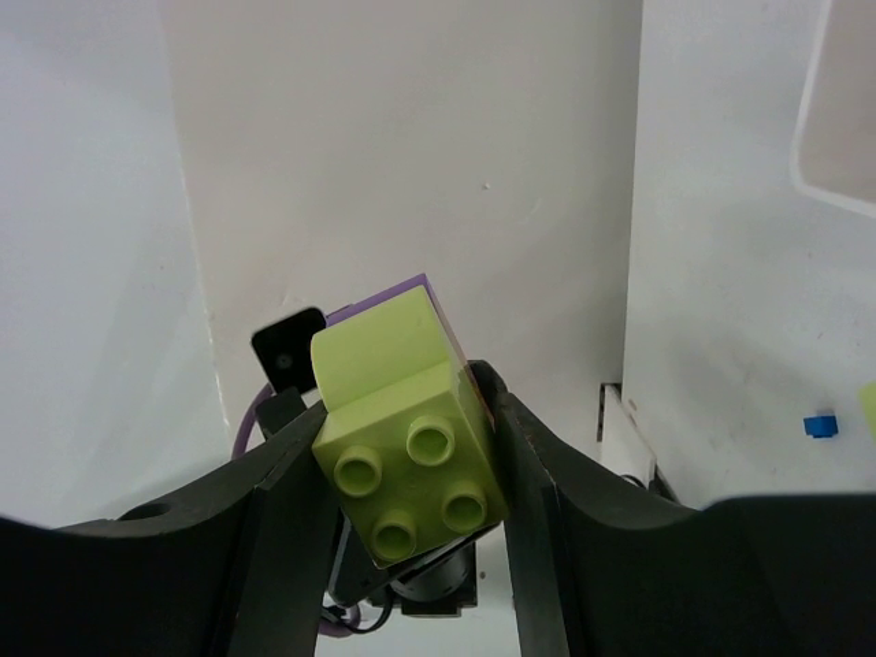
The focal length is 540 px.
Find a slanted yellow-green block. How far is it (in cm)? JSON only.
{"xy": [403, 445], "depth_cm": 11.1}
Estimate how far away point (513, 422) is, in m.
0.115
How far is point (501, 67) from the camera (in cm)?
63.3
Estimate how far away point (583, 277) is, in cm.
71.3
